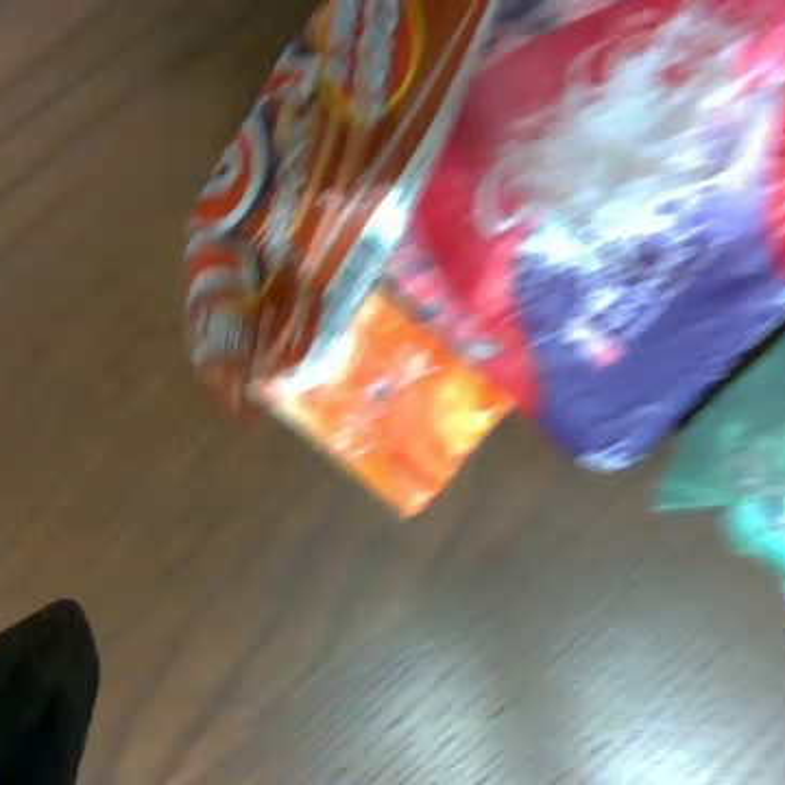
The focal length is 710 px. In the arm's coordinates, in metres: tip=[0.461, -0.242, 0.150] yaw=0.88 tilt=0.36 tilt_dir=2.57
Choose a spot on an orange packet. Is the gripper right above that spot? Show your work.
Orange packet: pixel (402, 411)
Going straight down, the gripper lands at: (448, 471)
Error right in the image ≈ -0.015 m
Error up in the image ≈ 0.019 m
Image right, in the arm's axes = (cos(yaw), sin(yaw)) = (cos(0.88), sin(0.88)) = (0.637, 0.771)
Image up, in the arm's axes = (-sin(yaw), cos(yaw)) = (-0.771, 0.637)
Move = error right * image right + error up * image up = -0.015 * (0.637, 0.771) + 0.019 * (-0.771, 0.637) = (-0.024, 0.001) m
New position = tip + move = (0.461, -0.242) + (-0.024, 0.001) = (0.437, -0.241) m
Length of the move = sqrt((-0.024)^2 + 0.001^2) = 0.024 m
Lined up (within 0.02 m)? 0.024 >= 0.02, so no
